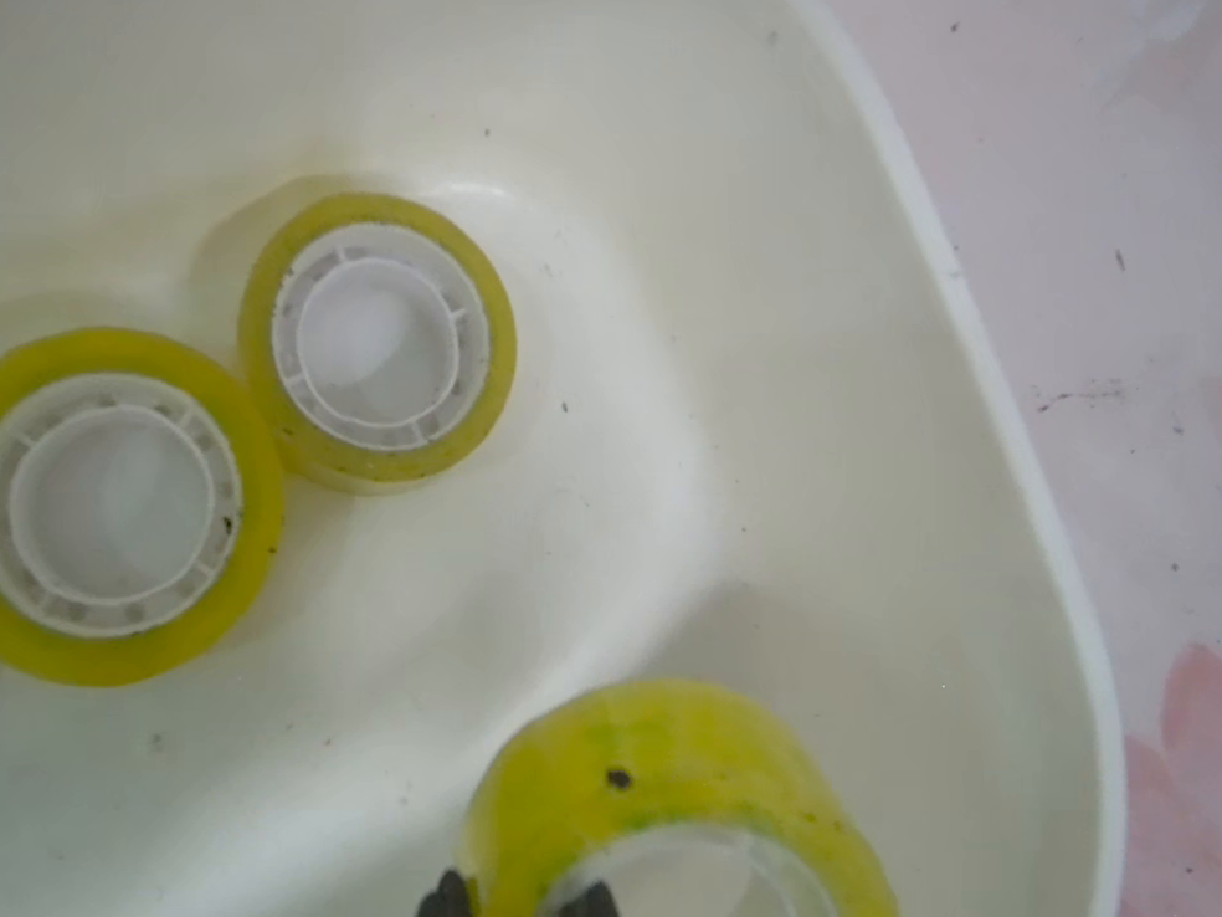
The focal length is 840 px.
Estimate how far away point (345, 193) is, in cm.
15.5
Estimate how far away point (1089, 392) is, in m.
0.211
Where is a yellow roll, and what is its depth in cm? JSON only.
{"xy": [379, 416], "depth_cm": 15.0}
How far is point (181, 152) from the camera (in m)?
0.146
